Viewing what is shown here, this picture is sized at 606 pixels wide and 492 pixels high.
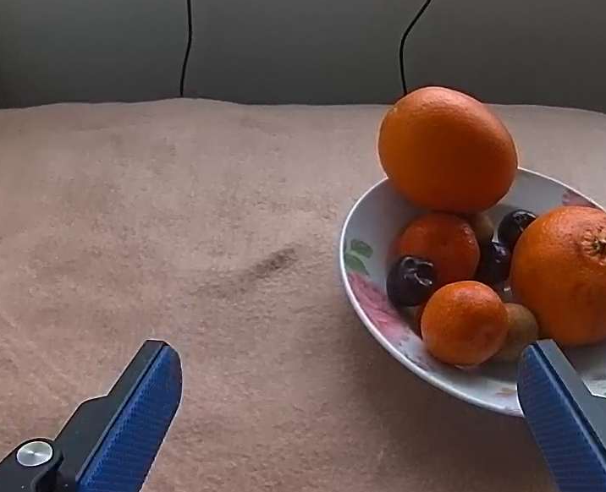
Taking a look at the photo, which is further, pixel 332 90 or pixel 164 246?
pixel 332 90

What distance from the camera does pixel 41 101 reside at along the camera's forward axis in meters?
0.529

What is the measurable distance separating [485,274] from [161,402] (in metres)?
0.204

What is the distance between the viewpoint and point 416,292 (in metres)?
0.233

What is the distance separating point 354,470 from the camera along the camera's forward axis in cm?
19.9

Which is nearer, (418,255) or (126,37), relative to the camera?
(418,255)

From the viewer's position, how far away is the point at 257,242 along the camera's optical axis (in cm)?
29.4

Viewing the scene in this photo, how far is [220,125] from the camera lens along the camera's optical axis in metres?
0.377

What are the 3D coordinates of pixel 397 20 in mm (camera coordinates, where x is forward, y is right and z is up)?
(493, 95, 231)

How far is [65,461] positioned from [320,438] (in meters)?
0.150

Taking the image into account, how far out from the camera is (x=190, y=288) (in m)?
0.269

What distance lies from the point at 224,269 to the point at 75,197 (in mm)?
118

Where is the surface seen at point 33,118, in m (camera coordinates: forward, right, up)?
(0.375, -0.221, 0.099)

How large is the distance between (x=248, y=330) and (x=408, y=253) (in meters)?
0.088

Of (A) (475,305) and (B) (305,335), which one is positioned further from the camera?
(B) (305,335)

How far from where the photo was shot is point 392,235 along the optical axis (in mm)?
277

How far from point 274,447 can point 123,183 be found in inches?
7.90

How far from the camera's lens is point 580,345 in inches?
9.11

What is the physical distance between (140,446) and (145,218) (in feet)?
0.741

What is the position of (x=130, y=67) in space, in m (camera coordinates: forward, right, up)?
(0.508, -0.186, 0.185)

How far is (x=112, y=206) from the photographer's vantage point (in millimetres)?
308

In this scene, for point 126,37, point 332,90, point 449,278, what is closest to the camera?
point 449,278

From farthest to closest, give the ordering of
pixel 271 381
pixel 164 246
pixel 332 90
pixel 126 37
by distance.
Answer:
1. pixel 332 90
2. pixel 126 37
3. pixel 164 246
4. pixel 271 381
